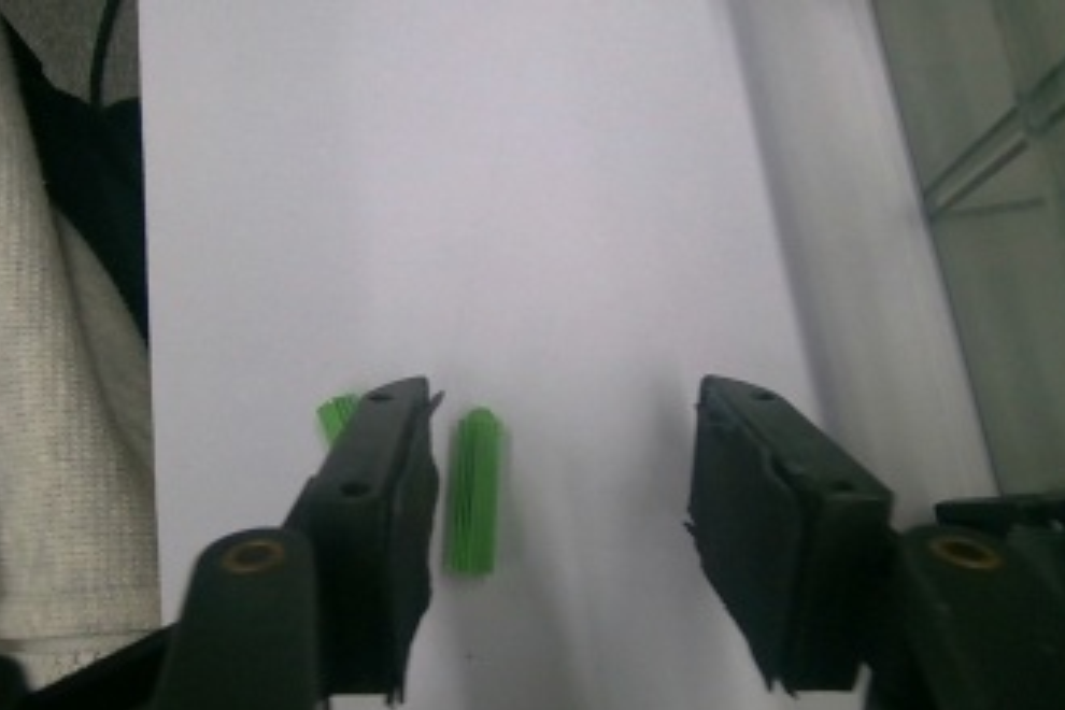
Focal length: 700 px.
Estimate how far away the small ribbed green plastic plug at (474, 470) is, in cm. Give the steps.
True span ~ 2.6 cm
Edges: (469, 572), (478, 408)
Apparent span = sqrt((478 - 469)**2 + (572 - 408)**2) = 164 px
Depth = focal length * true span / apparent span = 700 * 2.6 / 164 = 11.1 cm
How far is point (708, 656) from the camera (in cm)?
10.8
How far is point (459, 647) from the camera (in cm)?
11.1
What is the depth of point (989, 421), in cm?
10.7
